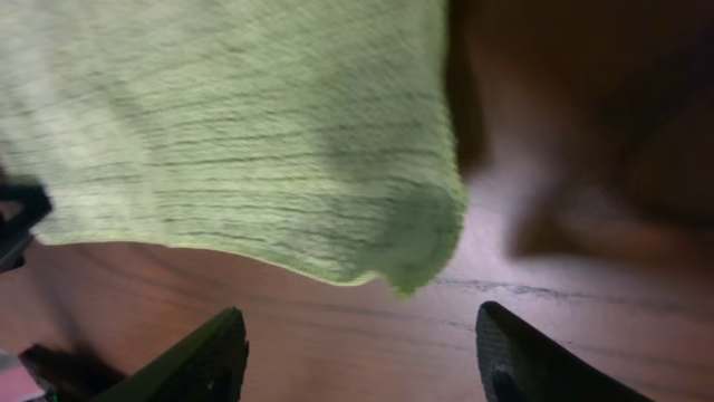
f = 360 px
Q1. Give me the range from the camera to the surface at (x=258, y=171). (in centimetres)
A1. roughly 14.0 cm

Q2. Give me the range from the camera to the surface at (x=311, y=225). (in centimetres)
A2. roughly 13.6 cm

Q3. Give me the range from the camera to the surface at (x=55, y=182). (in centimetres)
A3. roughly 22.9 cm

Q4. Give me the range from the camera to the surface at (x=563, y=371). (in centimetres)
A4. roughly 6.2 cm

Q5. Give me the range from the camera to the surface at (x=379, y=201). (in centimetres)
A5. roughly 11.6 cm

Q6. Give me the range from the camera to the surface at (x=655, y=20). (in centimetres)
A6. roughly 7.0 cm

